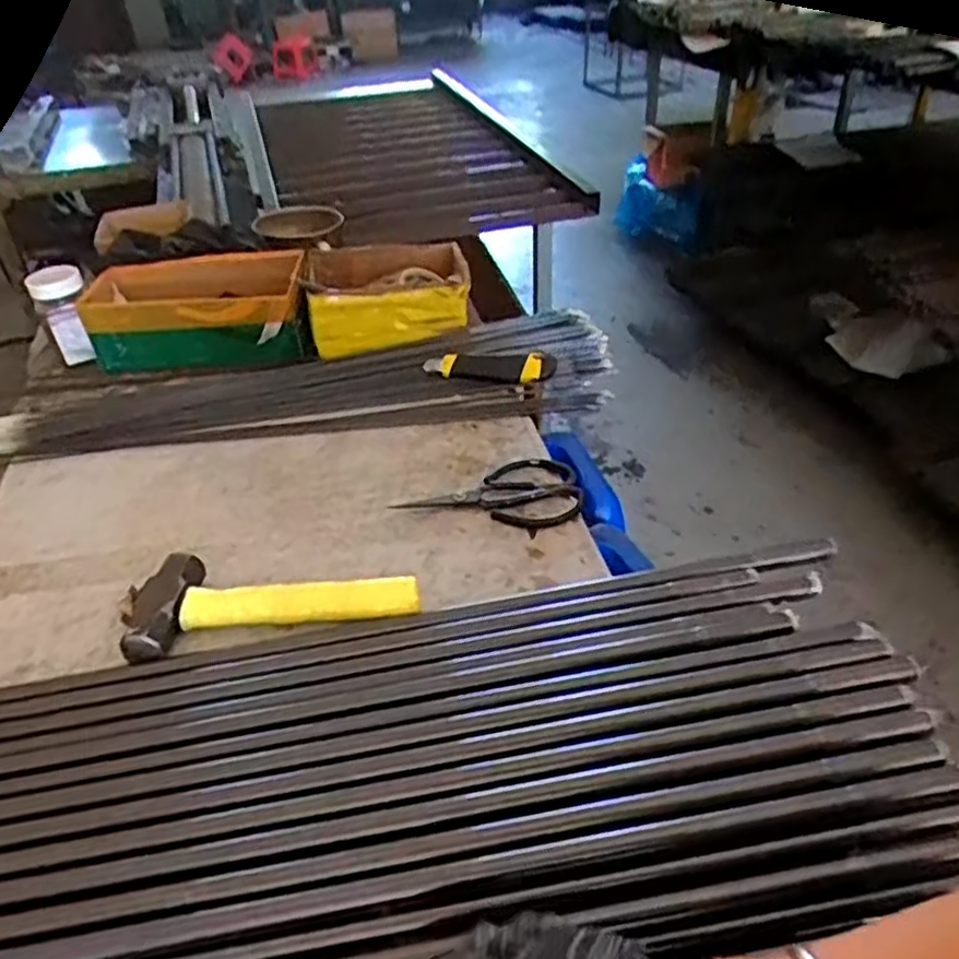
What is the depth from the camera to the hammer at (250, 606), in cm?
66.4
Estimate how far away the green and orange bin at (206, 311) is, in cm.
101.0
